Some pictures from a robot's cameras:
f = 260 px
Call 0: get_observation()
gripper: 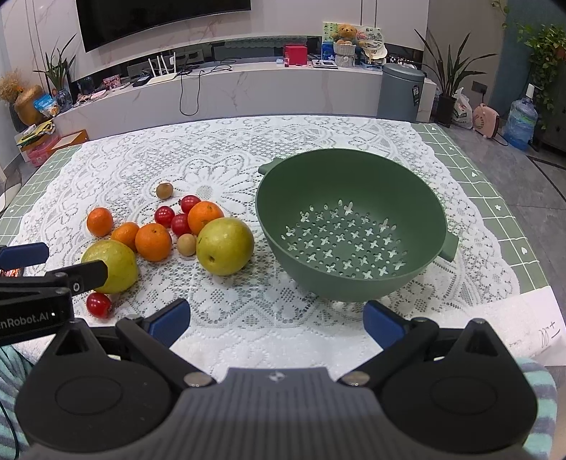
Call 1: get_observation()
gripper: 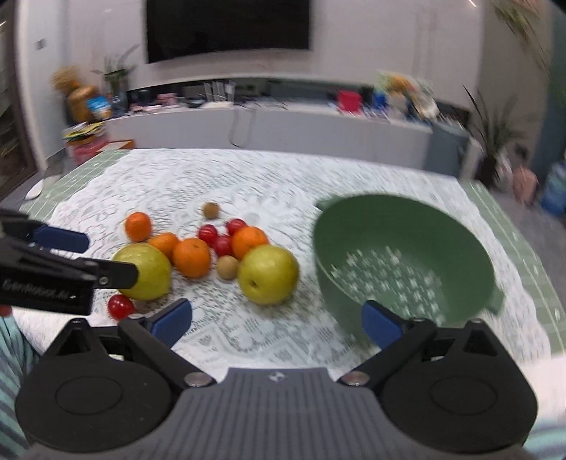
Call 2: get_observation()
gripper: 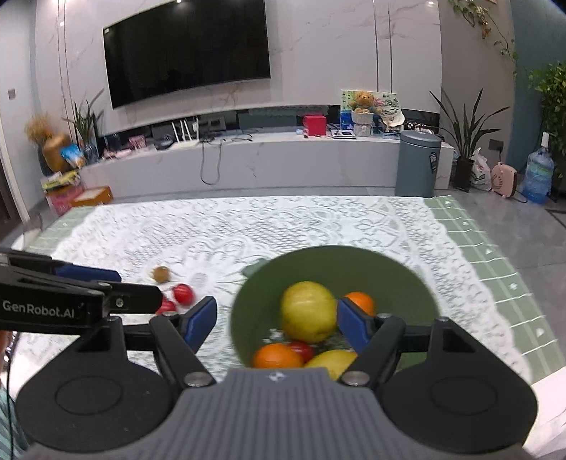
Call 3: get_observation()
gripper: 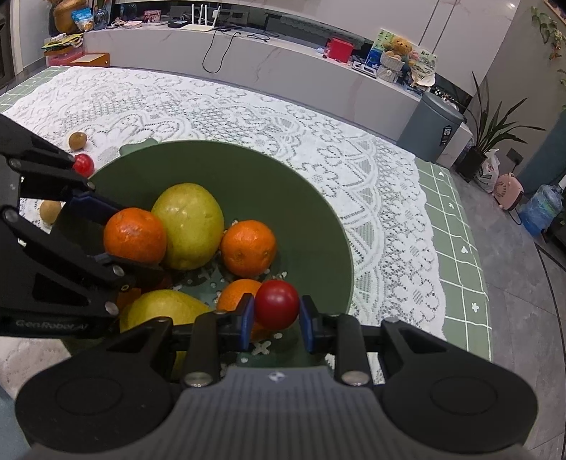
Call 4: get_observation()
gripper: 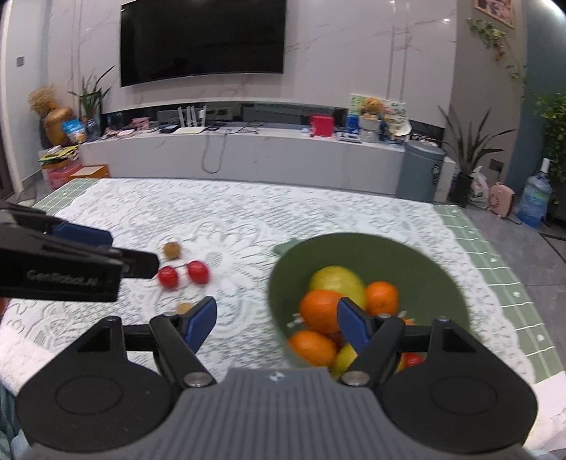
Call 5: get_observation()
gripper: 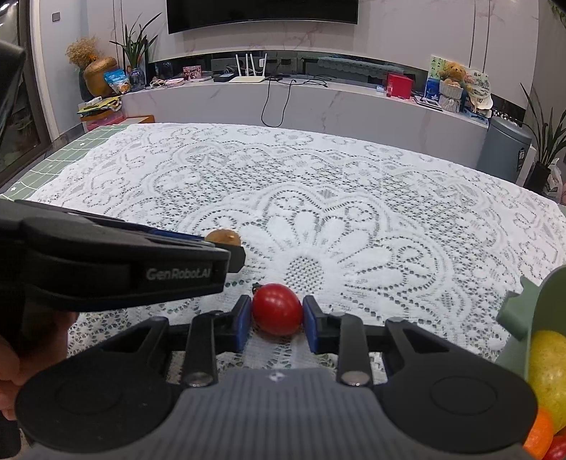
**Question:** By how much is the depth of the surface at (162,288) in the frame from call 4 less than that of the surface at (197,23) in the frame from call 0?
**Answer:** 0.977 m

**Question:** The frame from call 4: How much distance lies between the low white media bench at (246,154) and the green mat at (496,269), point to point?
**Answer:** 1.485 m

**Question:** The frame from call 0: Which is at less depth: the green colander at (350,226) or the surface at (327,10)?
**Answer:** the green colander at (350,226)

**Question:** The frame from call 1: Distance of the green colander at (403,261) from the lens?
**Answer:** 0.331 m

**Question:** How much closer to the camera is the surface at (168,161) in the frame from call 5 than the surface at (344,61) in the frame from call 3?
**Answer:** 0.958 m

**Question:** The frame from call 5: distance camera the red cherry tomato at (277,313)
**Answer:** 0.132 m

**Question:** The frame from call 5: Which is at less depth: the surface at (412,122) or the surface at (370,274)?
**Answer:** the surface at (370,274)

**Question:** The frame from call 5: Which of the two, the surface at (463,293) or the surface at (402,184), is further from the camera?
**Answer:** the surface at (402,184)

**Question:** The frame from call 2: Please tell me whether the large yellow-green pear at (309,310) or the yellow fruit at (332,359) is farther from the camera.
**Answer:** the large yellow-green pear

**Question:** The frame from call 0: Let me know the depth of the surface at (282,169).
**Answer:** 0.305 m

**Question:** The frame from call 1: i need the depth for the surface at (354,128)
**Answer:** 1.511 m

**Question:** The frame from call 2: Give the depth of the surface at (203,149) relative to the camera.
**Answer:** 1.600 m

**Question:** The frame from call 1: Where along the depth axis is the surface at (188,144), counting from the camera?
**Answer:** 1.746 m

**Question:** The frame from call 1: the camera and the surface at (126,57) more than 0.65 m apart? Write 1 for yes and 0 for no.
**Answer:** 1

